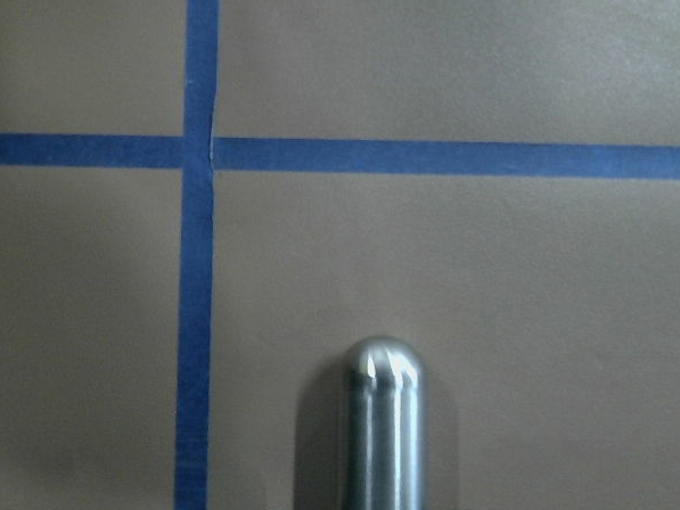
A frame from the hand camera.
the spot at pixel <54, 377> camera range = 6.2 inches
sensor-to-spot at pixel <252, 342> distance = 6.2 inches
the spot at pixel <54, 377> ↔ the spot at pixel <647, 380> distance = 6.9 inches
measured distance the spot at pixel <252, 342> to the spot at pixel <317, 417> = 1.2 inches
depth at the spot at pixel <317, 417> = 6.2 inches
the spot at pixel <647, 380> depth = 6.1 inches
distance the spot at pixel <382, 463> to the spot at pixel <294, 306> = 2.0 inches
